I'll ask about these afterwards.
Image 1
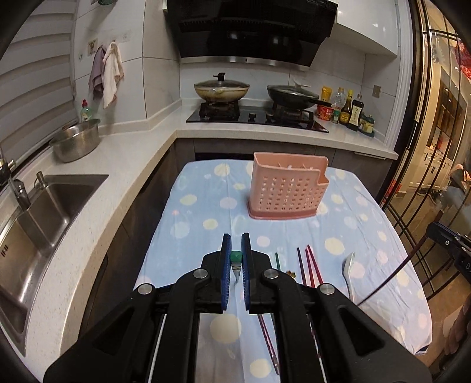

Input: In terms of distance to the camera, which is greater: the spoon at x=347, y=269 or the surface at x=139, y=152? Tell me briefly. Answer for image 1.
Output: Farther: the surface at x=139, y=152
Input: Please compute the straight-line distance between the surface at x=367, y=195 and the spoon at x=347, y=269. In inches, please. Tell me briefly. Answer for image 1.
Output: The distance is about 14.6 inches.
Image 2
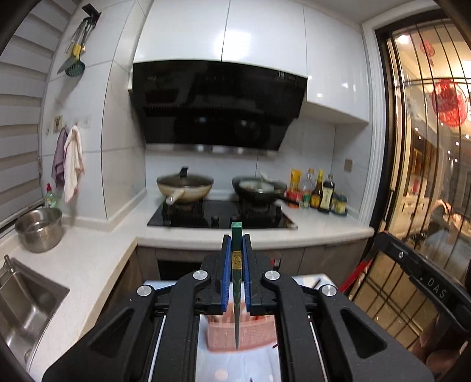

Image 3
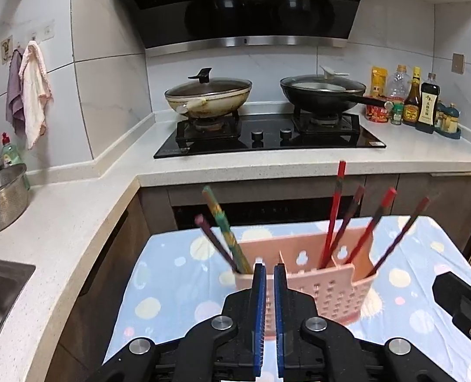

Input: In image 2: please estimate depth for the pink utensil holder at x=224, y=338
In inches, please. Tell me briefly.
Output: Maybe 11.6 inches.
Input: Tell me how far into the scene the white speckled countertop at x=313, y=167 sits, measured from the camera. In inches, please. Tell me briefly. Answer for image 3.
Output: Depth: 28.2 inches.
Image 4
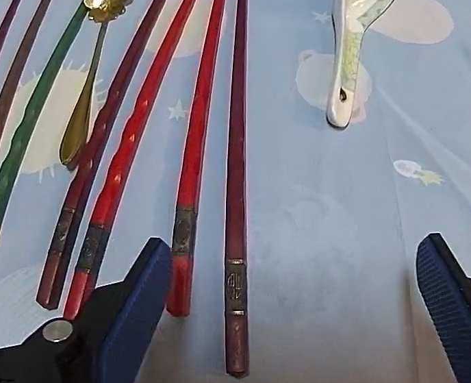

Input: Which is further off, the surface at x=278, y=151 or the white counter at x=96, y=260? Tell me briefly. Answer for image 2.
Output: Looks like the surface at x=278, y=151.
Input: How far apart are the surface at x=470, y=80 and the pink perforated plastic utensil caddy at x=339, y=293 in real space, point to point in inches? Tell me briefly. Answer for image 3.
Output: Close to 46.3 inches.
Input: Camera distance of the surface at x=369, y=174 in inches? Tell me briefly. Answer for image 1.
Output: Close to 36.0 inches.
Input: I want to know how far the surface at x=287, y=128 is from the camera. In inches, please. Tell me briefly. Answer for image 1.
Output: 32.9 inches, roughly.
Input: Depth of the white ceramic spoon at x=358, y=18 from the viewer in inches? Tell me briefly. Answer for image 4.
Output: About 7.7 inches.
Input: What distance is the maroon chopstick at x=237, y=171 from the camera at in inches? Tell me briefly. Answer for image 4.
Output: 6.6 inches.
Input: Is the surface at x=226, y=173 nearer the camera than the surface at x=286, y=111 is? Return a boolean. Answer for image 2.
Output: False
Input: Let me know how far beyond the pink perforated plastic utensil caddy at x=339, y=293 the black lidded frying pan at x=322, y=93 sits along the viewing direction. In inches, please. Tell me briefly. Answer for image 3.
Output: by 19.7 inches
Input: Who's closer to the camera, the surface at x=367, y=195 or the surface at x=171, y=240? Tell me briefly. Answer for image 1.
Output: The surface at x=171, y=240 is the nearer one.
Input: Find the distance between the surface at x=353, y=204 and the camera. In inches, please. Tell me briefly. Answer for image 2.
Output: Depth: 43.6 inches.
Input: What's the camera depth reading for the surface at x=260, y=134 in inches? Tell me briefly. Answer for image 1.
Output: Estimated at 30.6 inches.
